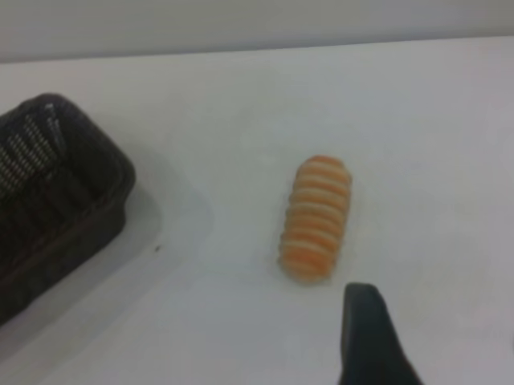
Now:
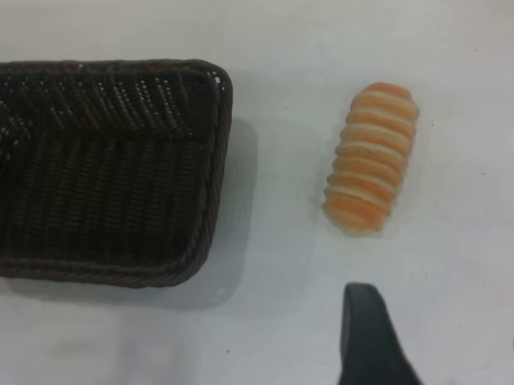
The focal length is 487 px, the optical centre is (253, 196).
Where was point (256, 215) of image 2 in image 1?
[219, 273]
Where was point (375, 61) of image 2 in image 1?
[313, 140]
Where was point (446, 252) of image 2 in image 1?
[387, 294]
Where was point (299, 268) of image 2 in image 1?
[260, 318]
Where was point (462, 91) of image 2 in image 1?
[386, 162]
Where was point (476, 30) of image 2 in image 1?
[393, 114]
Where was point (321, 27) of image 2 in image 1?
[267, 115]
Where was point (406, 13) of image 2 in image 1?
[336, 102]
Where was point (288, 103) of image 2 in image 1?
[242, 176]
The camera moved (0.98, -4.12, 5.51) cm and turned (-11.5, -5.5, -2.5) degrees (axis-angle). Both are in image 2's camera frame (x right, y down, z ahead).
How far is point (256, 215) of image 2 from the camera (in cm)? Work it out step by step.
Same point in image 1: (219, 273)
Lens distortion: small
Corrected for the turn = (219, 273) rotated by (11.5, 5.5, 2.5) degrees = (265, 174)
Parallax in y = 174 - 215 = -41 px
Pixels from centre = 174 - 196 = -22 px
Depth = (focal length * move down - pixels from centre * move ahead) / parallax = (487 * (-4.12) - (-22) * 5.51) / (-41) = (-2006.44 - (-121.22)) / (-41) = -1885.22 / (-41) = 46.0 cm
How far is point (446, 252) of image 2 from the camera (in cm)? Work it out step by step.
Same point in image 1: (387, 294)
Lens distortion: small
Corrected for the turn = (387, 294) rotated by (11.5, 5.5, 2.5) degrees = (433, 203)
Parallax in y = 203 - 252 = -49 px
Pixels from centre = 203 - 196 = 7 px
Depth = (focal length * move down - pixels from centre * move ahead) / parallax = (487 * (-4.12) - 7 * 5.51) / (-49) = (-2006.44 - 38.57) / (-49) = -2045.01 / (-49) = 41.7 cm
